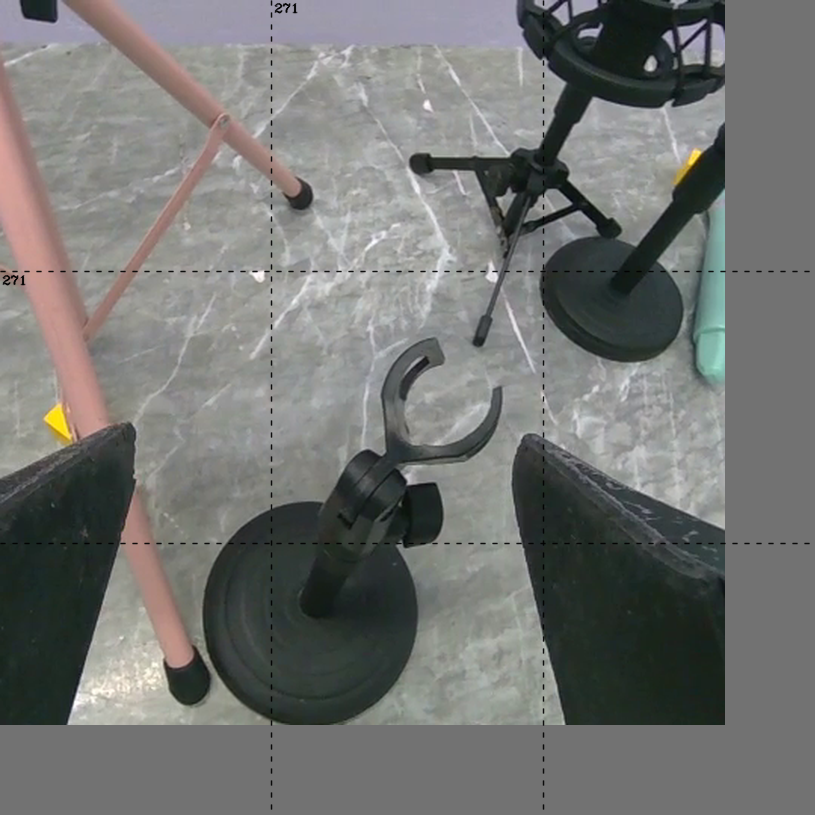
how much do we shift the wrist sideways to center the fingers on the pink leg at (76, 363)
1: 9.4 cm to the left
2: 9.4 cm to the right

1

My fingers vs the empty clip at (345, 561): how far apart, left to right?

0.4 cm to the right

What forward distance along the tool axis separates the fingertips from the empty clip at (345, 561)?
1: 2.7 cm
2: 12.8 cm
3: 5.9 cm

1

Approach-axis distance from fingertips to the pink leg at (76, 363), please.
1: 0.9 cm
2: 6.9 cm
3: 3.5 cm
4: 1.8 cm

2

